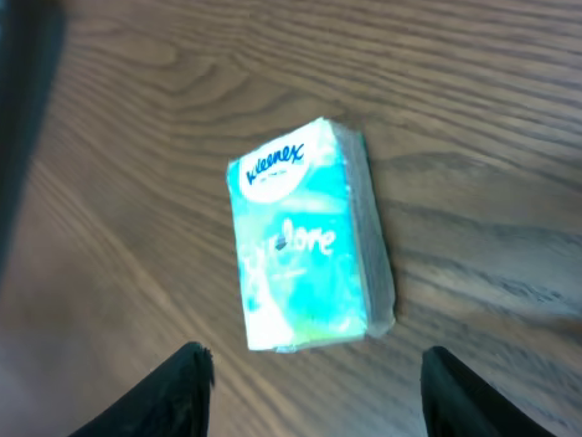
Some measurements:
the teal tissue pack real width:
54 mm
